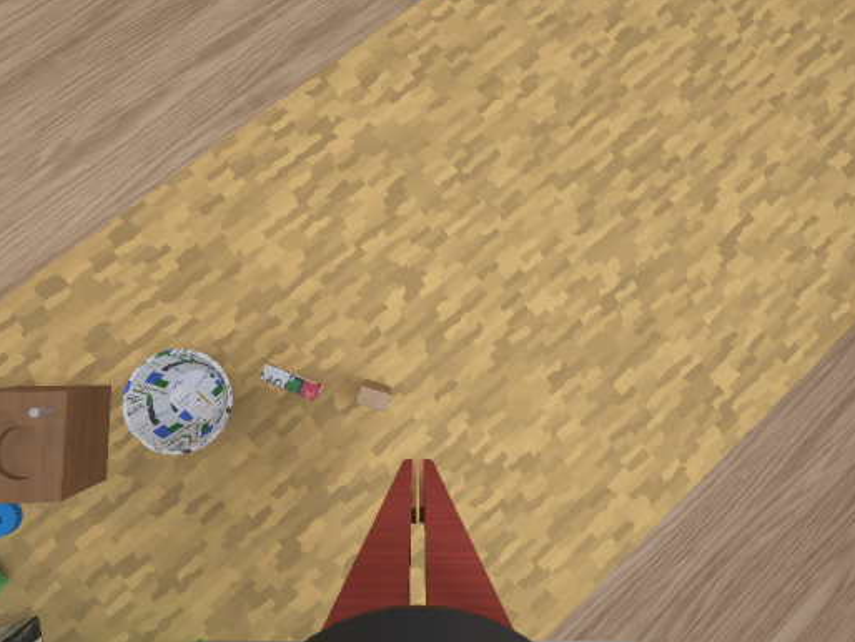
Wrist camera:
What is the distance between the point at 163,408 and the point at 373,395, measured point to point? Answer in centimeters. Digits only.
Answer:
22.0
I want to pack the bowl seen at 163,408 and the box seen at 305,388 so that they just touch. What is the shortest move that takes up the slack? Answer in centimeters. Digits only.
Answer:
2.8
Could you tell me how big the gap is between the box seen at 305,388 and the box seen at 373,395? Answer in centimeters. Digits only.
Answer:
4.0
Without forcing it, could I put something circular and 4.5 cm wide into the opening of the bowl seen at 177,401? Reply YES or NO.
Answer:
YES
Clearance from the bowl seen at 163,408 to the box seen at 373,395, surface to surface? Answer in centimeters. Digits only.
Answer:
11.6
